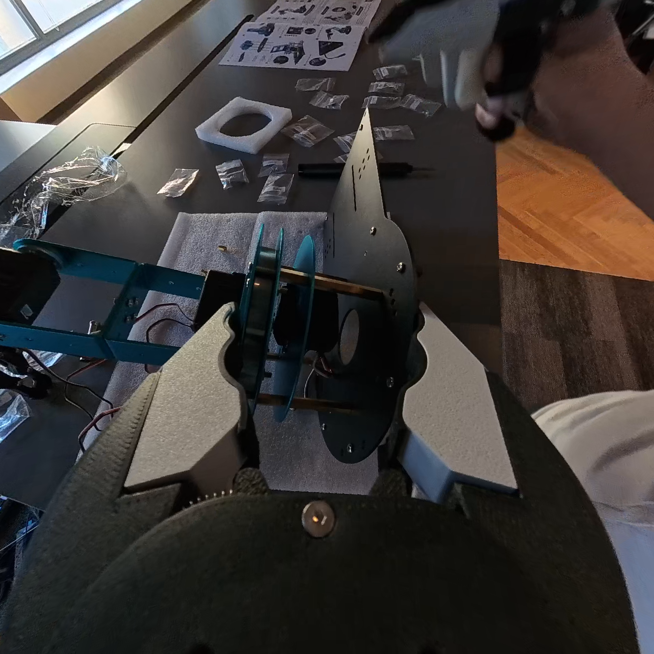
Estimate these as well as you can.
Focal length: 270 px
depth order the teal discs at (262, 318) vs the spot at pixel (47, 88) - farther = spot at pixel (47, 88)
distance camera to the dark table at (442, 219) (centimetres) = 35
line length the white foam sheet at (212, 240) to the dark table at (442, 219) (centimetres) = 29
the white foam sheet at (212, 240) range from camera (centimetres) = 35
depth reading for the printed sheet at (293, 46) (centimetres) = 60
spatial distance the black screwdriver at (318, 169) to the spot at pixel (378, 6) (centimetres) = 68
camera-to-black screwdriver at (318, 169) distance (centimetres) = 39
